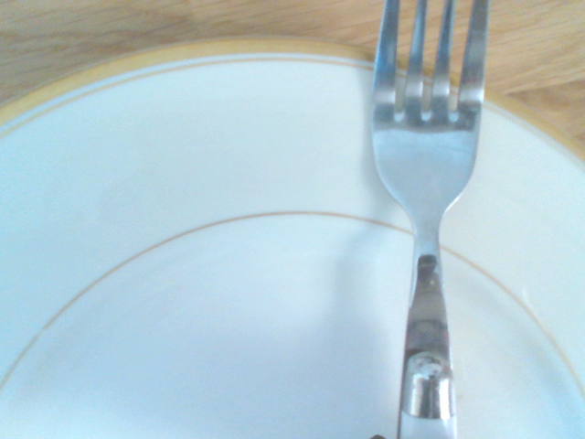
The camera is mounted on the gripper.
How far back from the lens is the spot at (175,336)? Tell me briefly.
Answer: Roughly 14.5 centimeters.
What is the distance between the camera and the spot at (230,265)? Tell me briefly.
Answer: Maybe 14.8 centimeters.
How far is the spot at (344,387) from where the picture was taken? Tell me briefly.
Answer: Estimated at 15.0 centimeters.
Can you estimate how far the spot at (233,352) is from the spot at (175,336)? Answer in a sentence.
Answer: I get 1.6 centimeters.
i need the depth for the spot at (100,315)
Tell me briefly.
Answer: About 14.2 centimeters.
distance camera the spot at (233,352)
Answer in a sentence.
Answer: Its depth is about 14.6 centimeters.
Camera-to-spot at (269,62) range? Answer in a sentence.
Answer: I'd say 13.4 centimeters.
